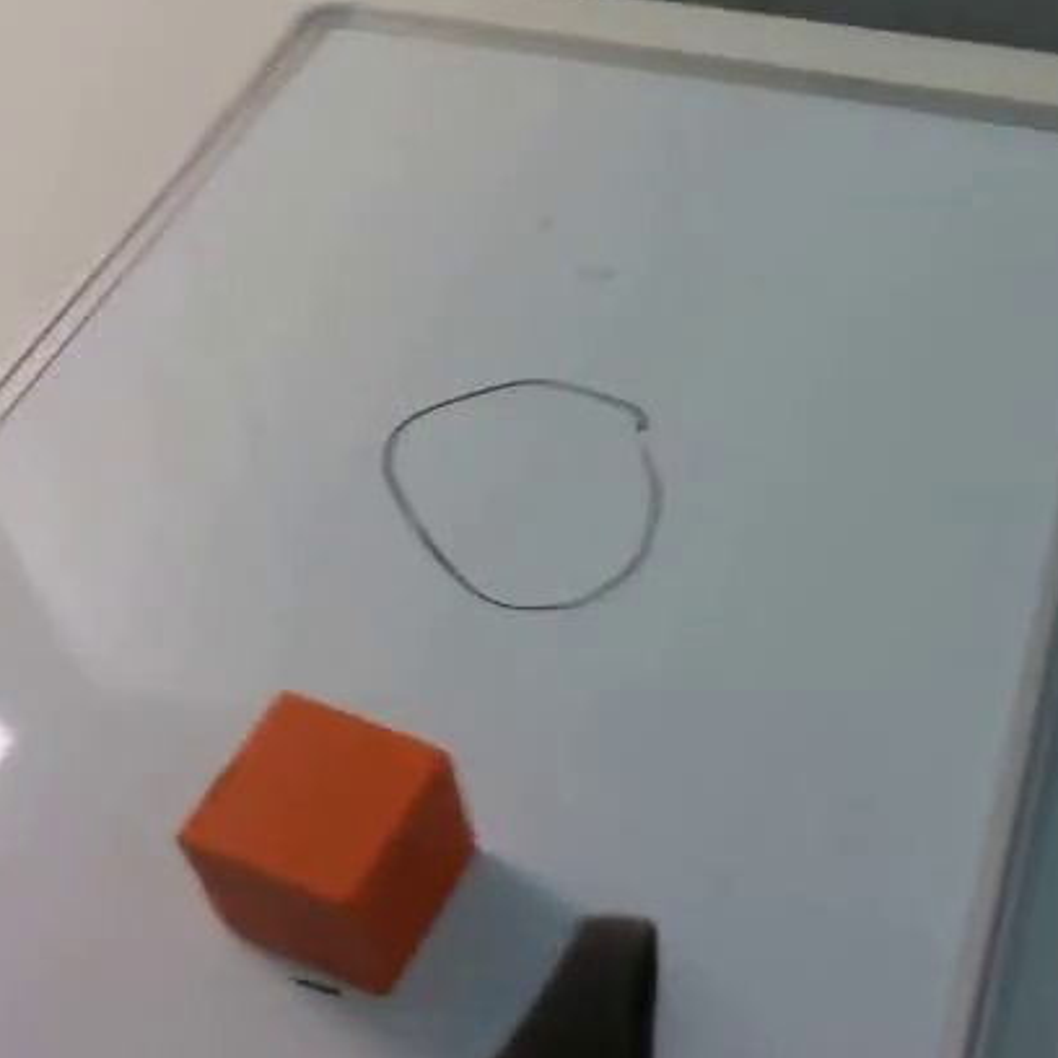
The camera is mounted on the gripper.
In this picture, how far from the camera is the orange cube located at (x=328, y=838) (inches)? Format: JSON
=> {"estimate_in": 15.2}
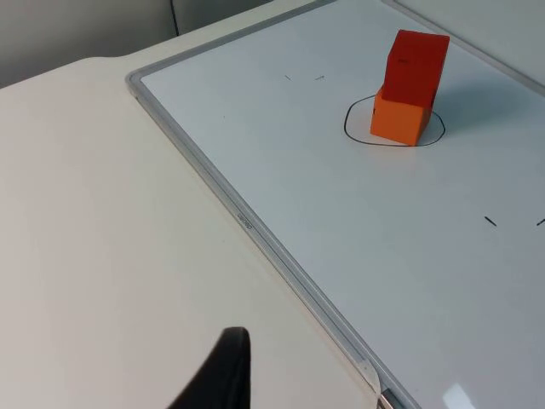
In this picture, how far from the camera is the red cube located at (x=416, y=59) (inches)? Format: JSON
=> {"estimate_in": 19.1}
